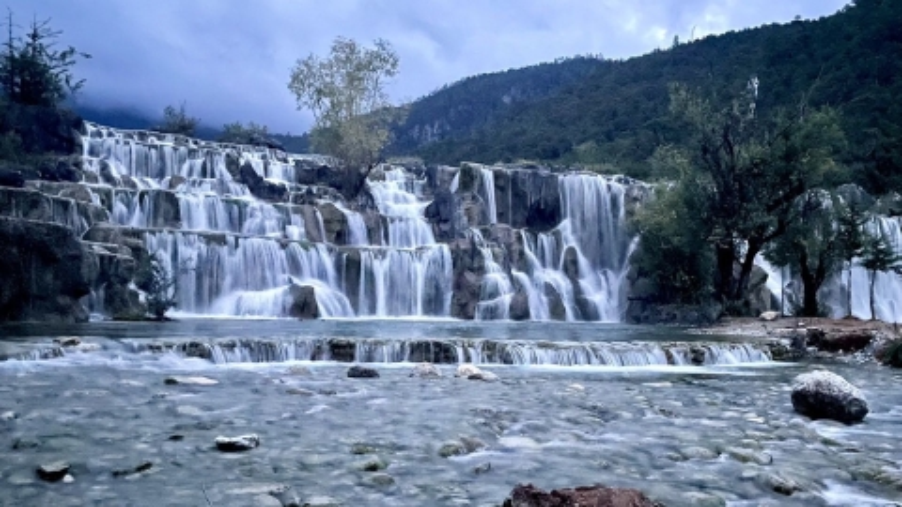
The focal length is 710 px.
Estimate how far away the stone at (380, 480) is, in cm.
500.0
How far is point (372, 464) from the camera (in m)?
5.379
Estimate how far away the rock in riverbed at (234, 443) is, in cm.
584.4
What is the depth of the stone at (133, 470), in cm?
506.6
